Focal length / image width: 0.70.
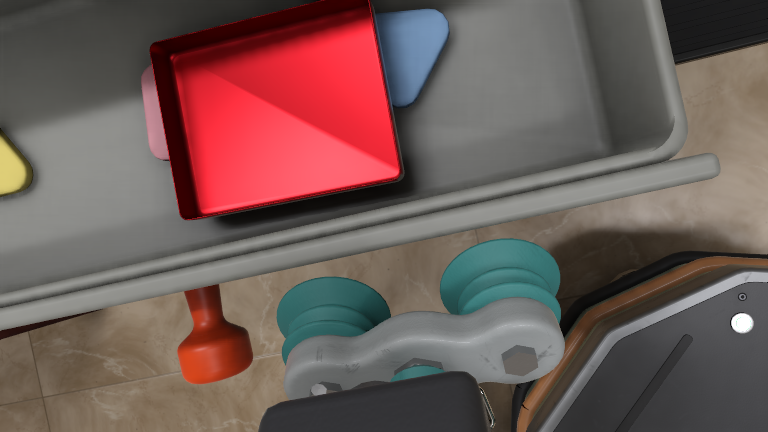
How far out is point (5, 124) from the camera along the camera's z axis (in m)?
0.206

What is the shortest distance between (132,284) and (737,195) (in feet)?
2.820

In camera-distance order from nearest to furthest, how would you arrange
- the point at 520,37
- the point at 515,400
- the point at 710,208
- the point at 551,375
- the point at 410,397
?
the point at 410,397, the point at 520,37, the point at 551,375, the point at 515,400, the point at 710,208

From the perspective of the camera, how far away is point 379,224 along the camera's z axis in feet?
0.445

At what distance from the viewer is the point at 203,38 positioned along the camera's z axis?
0.182 metres

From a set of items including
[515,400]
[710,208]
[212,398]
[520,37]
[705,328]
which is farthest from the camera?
[212,398]

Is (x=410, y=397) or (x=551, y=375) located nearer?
(x=410, y=397)

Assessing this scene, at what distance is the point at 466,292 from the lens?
13.9 cm

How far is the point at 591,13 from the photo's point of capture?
164 mm

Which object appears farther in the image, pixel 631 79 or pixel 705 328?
pixel 705 328

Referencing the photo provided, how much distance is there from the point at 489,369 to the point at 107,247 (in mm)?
149

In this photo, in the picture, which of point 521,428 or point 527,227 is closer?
point 521,428

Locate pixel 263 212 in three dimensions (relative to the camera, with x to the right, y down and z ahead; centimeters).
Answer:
(-4.3, -0.1, 19.2)

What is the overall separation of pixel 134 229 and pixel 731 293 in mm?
569

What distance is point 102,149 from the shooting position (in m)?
0.201

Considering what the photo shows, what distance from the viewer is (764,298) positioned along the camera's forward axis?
54.3 centimetres

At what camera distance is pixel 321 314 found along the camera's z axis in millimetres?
143

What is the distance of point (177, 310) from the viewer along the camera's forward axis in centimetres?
91.1

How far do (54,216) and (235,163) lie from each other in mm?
77

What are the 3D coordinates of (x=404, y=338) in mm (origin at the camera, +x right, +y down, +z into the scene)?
(5, 29, 126)

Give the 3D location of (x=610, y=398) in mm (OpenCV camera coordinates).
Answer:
(238, 192, 567)

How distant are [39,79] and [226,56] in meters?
0.077

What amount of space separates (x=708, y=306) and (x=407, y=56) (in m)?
0.514
